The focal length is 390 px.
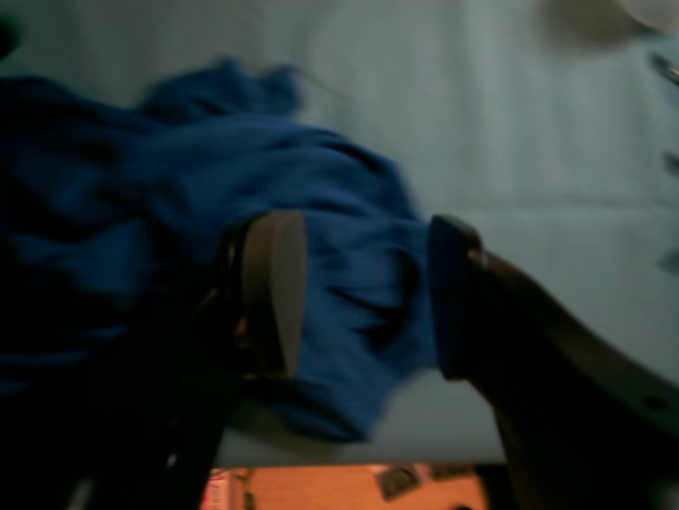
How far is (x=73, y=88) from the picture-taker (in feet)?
0.964

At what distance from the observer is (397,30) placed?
1.043 ft

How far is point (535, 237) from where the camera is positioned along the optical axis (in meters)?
0.281

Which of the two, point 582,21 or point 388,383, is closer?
point 388,383

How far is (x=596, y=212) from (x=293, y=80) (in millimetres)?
255

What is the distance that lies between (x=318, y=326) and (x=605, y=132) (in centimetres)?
28.4

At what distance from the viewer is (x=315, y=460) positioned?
24.3cm

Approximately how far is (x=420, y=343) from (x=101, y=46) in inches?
12.55

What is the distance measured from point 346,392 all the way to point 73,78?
0.298 metres

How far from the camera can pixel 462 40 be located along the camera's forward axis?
318 mm

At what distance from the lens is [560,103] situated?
1.010ft

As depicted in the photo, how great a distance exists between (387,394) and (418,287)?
6.3 centimetres

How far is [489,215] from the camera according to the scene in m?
0.284

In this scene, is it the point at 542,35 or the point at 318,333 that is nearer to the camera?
the point at 318,333

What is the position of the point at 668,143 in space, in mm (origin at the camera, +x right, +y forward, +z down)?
(272, 303, -92)

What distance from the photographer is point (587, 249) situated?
0.280m

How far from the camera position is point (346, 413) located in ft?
0.671

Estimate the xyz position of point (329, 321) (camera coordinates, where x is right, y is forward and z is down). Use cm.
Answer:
(-0.5, 20.5, 3.5)

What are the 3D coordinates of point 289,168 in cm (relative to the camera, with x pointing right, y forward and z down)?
(-2.7, 21.3, -4.7)

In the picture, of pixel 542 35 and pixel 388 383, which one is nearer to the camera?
pixel 388 383

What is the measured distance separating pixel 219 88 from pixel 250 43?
0.228 ft
